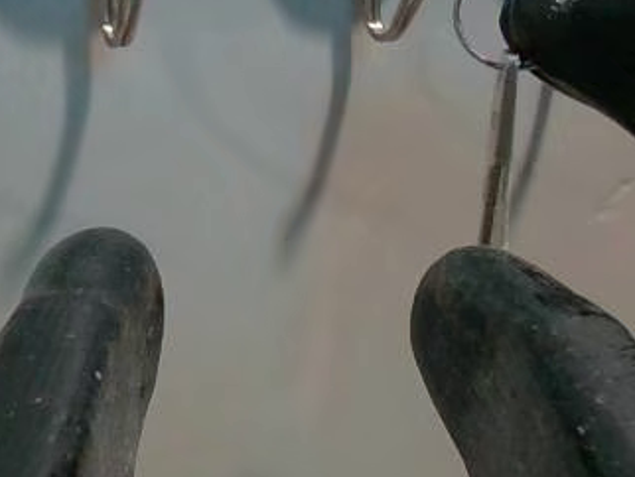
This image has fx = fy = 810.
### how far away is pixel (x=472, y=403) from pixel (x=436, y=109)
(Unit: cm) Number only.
12.2

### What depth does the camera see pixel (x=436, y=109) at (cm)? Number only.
20.1

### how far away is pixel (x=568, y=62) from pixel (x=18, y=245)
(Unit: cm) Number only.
10.9

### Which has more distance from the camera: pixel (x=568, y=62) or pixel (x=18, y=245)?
pixel (x=18, y=245)

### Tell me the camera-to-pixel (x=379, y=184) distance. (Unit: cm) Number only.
19.7

